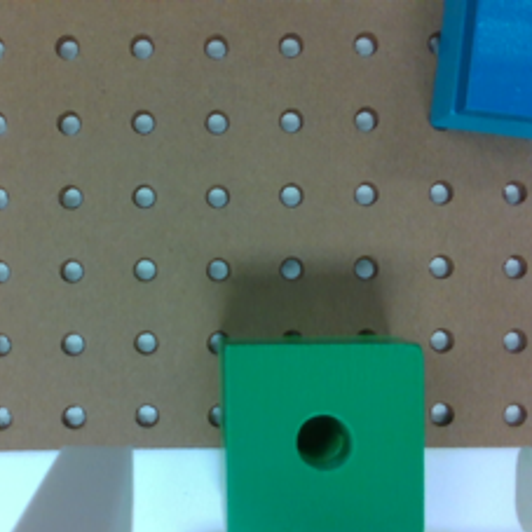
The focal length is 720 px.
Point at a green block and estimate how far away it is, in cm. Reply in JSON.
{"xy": [324, 420], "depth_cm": 23.0}
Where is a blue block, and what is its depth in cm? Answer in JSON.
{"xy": [488, 85], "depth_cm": 21.2}
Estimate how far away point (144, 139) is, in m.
0.240
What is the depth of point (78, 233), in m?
0.241
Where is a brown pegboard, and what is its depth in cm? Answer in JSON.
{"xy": [329, 80], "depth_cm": 24.0}
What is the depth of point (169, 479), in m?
0.245
